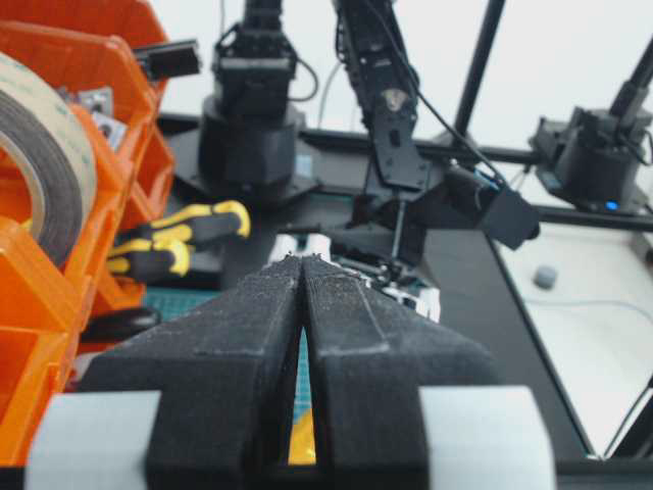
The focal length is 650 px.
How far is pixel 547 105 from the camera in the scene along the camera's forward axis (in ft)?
6.19

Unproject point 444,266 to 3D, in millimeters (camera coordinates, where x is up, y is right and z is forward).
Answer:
(-28, 143, 718)

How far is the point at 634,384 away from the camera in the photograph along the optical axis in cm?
159.8

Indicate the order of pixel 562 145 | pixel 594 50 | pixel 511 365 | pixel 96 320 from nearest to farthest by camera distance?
1. pixel 96 320
2. pixel 511 365
3. pixel 562 145
4. pixel 594 50

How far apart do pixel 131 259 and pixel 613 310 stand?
171.9 cm

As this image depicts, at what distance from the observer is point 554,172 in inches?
34.45

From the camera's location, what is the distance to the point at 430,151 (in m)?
0.93

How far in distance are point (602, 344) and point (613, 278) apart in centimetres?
33.2

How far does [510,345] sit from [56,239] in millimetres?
445

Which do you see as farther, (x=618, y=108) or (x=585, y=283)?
(x=585, y=283)

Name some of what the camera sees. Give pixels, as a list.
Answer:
- orange rack [139,153]

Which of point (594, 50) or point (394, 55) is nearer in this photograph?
point (394, 55)

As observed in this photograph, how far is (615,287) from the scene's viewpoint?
75.79 inches

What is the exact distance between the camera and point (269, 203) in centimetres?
73.4

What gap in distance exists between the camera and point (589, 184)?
815mm

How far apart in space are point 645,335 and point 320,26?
1210 mm

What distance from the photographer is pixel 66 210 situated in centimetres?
32.4

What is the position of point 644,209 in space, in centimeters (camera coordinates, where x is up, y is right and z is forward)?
(4.2, 43.5, 85.3)
